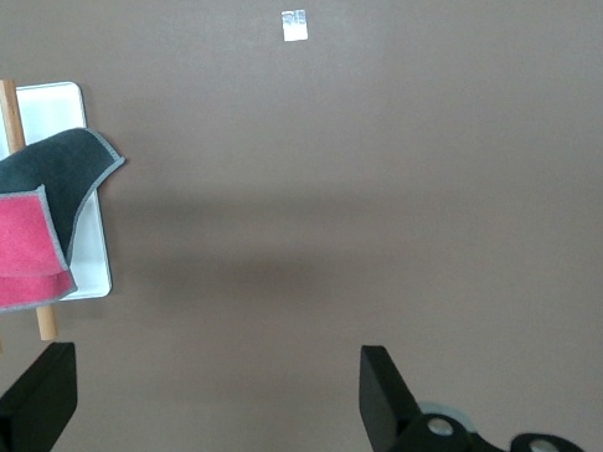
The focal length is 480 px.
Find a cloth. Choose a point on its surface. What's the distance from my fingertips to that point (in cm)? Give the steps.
Where the fingertips would meet: pixel (220, 353), depth: about 16.4 cm
Cloth: pixel (3, 221), depth: about 40.0 cm
Ahead = object depth - fingertip depth = 40.0 - 16.4 = 23.6 cm
Right of the fingertips: about -19.7 cm
Down from the fingertips: about -2.0 cm
Total distance = sqrt(ahead^2 + right^2 + down^2) = sqrt(23.6^2 + (-19.7)^2 + (-2.0)^2) = 30.8 cm
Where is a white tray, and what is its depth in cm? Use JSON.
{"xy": [52, 107], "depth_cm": 51.2}
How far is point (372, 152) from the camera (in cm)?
51.9
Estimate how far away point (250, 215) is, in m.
0.53
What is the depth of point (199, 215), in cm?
53.2
